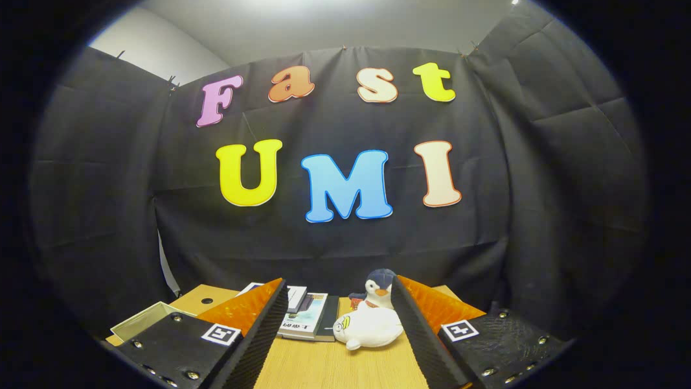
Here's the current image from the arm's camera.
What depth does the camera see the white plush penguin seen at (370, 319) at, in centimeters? 46.2 centimeters
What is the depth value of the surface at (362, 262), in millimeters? 845 millimeters
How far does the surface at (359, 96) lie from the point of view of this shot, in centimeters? 87.1 centimeters
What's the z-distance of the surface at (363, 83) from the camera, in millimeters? 877 millimeters
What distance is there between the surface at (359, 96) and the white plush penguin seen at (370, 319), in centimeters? 97.2 centimeters
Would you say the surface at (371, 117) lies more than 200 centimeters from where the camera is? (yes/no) no
